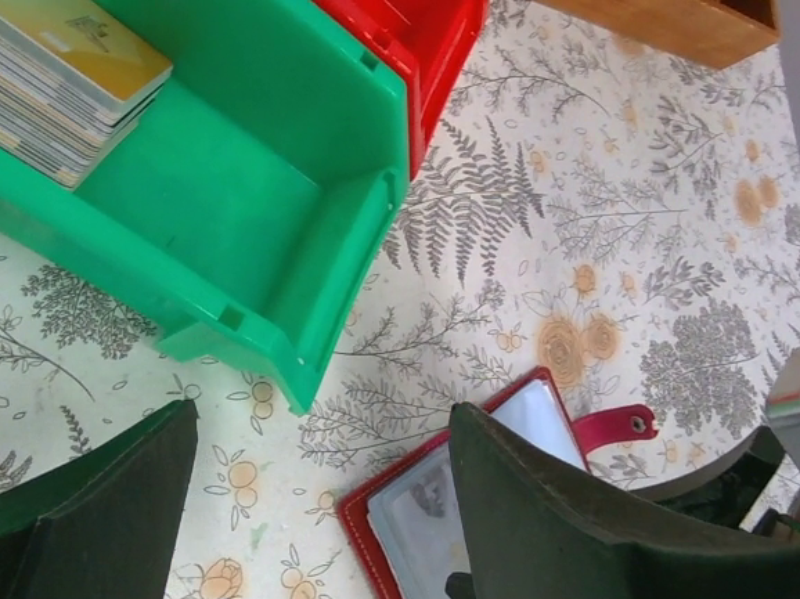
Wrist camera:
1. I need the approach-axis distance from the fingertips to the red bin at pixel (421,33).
21.8 cm
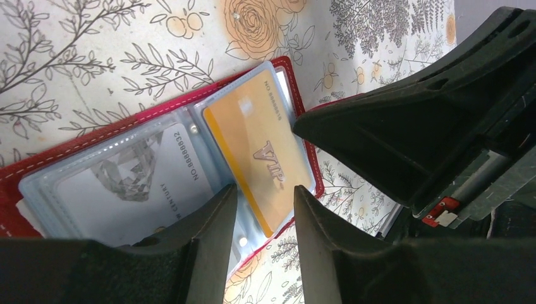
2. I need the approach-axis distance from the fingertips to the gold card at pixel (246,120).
2.7 cm
